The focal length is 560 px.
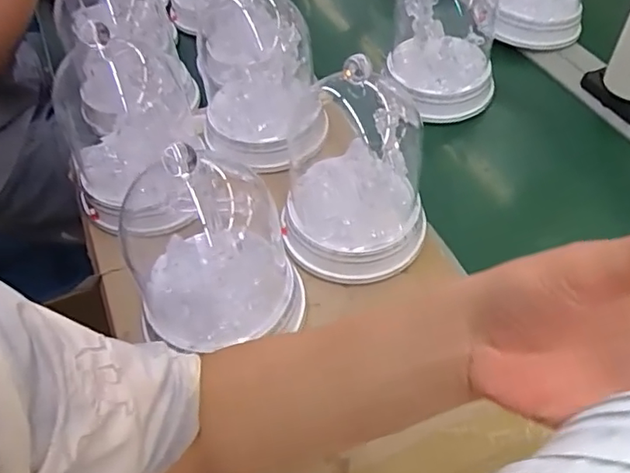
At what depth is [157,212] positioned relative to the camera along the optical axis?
22.68 inches

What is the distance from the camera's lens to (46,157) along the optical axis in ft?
3.261

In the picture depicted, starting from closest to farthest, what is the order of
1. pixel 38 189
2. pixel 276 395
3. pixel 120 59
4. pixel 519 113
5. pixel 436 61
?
pixel 276 395, pixel 120 59, pixel 436 61, pixel 519 113, pixel 38 189

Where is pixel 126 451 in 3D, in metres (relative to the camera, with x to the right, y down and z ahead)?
(-0.105, 0.120, 0.316)

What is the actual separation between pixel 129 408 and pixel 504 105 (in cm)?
76.1

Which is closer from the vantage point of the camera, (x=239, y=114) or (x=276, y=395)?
(x=276, y=395)

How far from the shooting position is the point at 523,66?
0.824 metres

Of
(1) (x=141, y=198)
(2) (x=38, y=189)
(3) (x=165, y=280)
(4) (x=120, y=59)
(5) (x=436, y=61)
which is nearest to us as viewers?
(3) (x=165, y=280)

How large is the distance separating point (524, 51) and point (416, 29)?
0.205 m

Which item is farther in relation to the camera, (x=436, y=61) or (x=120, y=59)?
(x=436, y=61)

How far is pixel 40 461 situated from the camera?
0.290 meters

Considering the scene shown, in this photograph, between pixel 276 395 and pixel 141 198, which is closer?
pixel 276 395

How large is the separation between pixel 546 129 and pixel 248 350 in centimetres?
70.7

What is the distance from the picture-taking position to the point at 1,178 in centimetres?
98.5

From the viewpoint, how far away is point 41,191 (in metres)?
1.024

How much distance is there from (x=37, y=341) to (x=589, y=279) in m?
0.259

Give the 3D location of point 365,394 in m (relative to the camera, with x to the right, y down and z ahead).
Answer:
(0.028, 0.087, 0.308)

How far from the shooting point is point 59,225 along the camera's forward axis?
1.062m

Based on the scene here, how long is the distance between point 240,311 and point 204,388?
13.4cm

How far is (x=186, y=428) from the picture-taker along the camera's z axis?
0.364 metres

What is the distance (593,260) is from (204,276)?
37.5cm

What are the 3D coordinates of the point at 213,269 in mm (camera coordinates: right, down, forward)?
(-93, 31, 516)

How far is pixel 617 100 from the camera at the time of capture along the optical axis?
2.364ft
